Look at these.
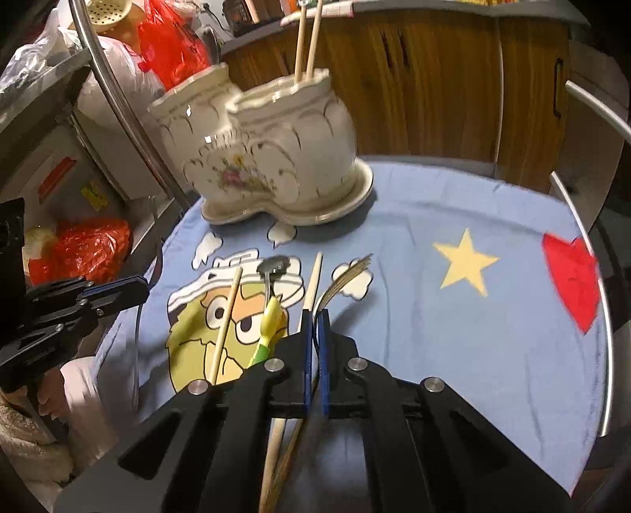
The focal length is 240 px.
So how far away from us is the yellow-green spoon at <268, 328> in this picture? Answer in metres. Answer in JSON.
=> {"estimate_m": 0.146}
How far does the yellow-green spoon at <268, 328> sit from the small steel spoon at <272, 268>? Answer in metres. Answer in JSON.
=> {"estimate_m": 0.058}
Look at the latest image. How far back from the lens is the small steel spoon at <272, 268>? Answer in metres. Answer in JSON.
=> {"estimate_m": 0.192}
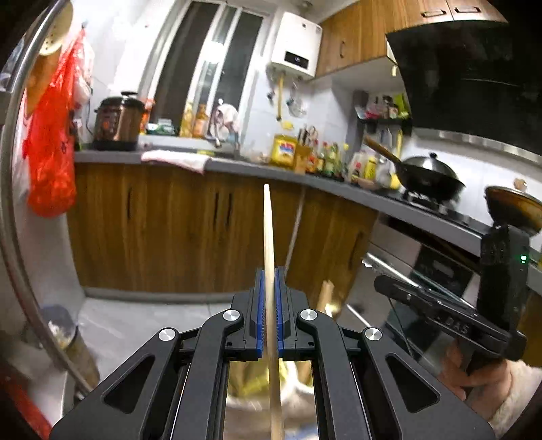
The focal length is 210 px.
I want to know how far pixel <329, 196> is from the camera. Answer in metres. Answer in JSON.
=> {"estimate_m": 0.885}
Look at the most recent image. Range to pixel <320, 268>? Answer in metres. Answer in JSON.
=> {"estimate_m": 0.914}
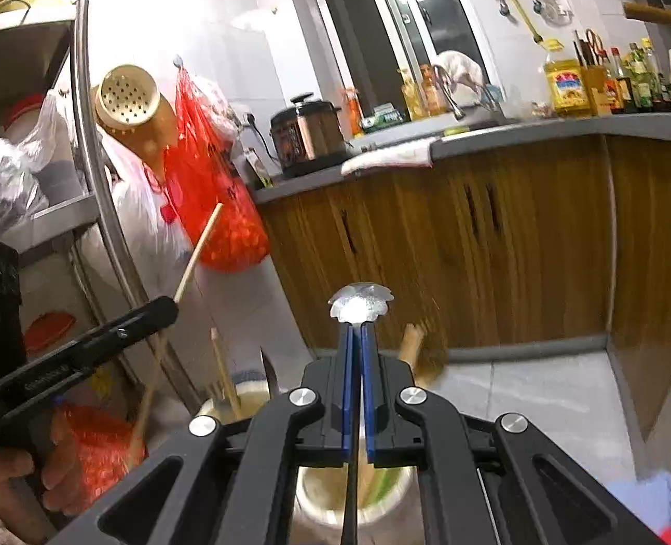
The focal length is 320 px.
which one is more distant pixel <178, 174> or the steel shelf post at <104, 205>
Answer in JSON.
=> {"estimate": "pixel <178, 174>"}
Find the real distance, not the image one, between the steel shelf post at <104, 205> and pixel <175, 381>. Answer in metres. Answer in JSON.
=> {"estimate_m": 0.310}
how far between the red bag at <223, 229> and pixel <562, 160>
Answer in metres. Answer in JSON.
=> {"estimate_m": 0.993}
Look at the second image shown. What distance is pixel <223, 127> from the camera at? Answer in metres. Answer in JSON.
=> {"estimate_m": 1.134}
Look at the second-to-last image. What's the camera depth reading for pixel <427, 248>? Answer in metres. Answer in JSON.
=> {"estimate_m": 0.467}
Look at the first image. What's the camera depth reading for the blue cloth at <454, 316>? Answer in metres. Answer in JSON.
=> {"estimate_m": 0.130}
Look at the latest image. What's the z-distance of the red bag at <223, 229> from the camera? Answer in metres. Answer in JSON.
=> {"estimate_m": 0.907}
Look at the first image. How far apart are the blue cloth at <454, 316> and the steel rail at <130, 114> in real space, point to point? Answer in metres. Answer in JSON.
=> {"estimate_m": 0.593}
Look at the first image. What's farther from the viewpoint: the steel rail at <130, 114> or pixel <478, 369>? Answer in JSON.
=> {"estimate": "steel rail at <130, 114>"}
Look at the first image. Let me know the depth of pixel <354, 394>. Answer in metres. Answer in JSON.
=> {"estimate_m": 0.071}
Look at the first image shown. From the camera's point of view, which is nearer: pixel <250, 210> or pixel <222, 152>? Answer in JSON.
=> {"estimate": "pixel <222, 152>"}
